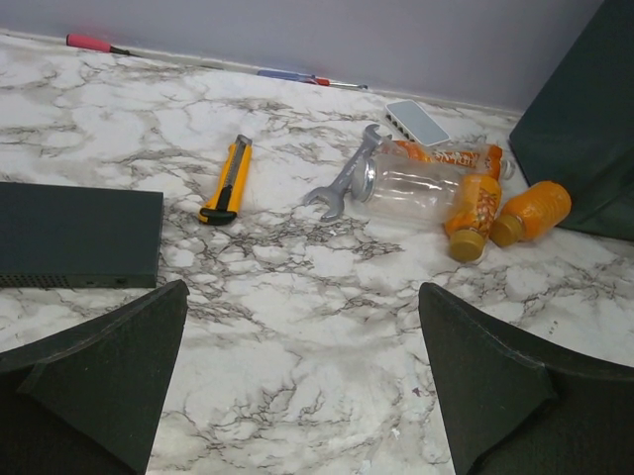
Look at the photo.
Query: What distance is the orange label at x=480, y=192 from the robot's fingertips? No need to be exact. Say it as you would aloud.
Result: Sixteen inches.
Query: What distance is the lid at x=468, y=242 from the robot's fingertips? No need to be exact. Say it as you would aloud.
Result: Fourteen inches.
